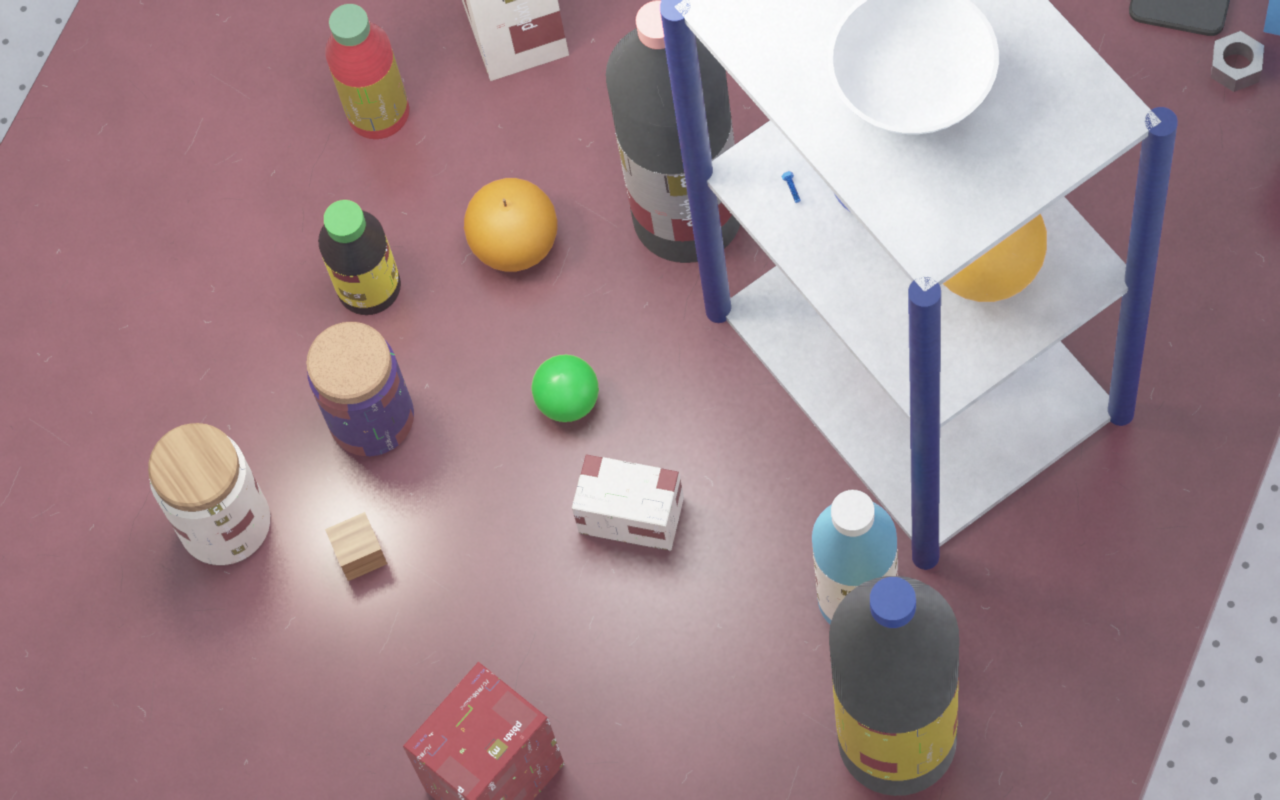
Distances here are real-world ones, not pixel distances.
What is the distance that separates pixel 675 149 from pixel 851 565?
33.6 cm

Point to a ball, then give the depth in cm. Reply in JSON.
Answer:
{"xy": [565, 388], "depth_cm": 249.4}

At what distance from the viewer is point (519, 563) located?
249.5cm

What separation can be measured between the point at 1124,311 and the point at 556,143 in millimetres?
540

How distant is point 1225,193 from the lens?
101.08 inches

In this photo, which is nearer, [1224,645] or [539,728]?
[539,728]

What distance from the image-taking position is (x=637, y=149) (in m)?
2.419

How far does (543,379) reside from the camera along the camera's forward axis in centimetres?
250.1

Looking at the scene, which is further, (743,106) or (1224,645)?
(1224,645)

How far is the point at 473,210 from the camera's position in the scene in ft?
8.366

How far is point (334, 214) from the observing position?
2486 millimetres

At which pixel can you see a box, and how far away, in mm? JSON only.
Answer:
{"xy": [628, 502], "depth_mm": 2449}

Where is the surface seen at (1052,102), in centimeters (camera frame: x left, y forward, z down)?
(-26.2, 207.4, -18.9)

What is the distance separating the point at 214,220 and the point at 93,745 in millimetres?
444

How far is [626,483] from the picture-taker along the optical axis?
245.5cm

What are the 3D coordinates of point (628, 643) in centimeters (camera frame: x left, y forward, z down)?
(0.9, 246.2, 18.4)

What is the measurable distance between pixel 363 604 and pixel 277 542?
0.087 meters

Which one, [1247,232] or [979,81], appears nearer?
[979,81]

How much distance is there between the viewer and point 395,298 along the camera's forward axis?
2.588m
